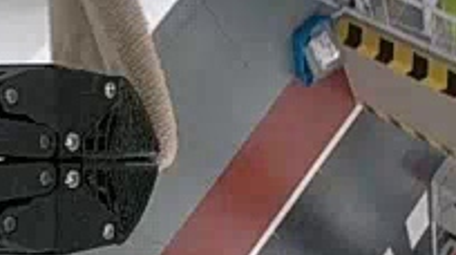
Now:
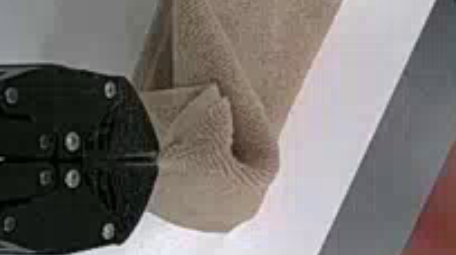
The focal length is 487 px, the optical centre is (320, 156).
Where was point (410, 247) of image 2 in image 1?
[205, 204]
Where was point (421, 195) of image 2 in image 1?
[224, 158]
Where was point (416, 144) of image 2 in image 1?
[227, 109]
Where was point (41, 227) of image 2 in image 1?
on the gripper
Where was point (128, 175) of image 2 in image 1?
on the gripper
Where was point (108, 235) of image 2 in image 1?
on the gripper
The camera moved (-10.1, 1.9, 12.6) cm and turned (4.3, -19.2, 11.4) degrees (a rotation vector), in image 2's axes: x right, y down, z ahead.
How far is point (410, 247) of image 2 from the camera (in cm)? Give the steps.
In image 1: (205, 204)
Lens distortion: small
Without the rotation = (205, 204) rotated by (-4.3, 19.2, -11.4) degrees = (384, 246)
Parallax in x = 384 − 410 = -26 px
Pixels from centre = 384 − 320 = 64 px
Depth = (focal length × move right − pixels from centre × move ahead) ÷ parallax = (487 × (-10.1) − 64 × 12.6) ÷ (-26) = (-4918.7 − 806.4) ÷ (-26) = -5725.1 ÷ (-26) = 220.2 cm
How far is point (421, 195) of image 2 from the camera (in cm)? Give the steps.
In image 1: (224, 158)
Lens distortion: small
Without the rotation = (224, 158) rotated by (-4.3, 19.2, -11.4) degrees = (394, 197)
Parallax in x = 394 − 421 = -27 px
Pixels from centre = 394 − 320 = 74 px
Depth = (focal length × move right − pixels from centre × move ahead) ÷ parallax = (487 × (-10.1) − 74 × 12.6) ÷ (-27) = (-4918.7 − 932.4) ÷ (-27) = -5851.1 ÷ (-27) = 216.7 cm
